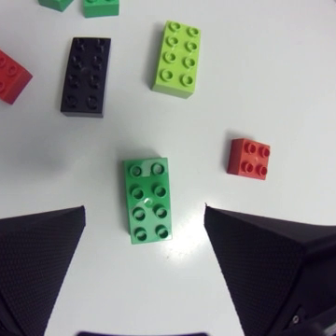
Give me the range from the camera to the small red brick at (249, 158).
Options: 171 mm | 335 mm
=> 171 mm
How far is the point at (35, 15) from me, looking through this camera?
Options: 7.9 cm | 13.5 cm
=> 13.5 cm
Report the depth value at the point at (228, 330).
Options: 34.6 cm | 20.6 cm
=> 20.6 cm
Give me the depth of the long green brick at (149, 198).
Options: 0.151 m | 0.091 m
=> 0.151 m
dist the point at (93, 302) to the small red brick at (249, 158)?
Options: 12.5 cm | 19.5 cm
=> 19.5 cm
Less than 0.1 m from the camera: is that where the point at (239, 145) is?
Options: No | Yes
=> No
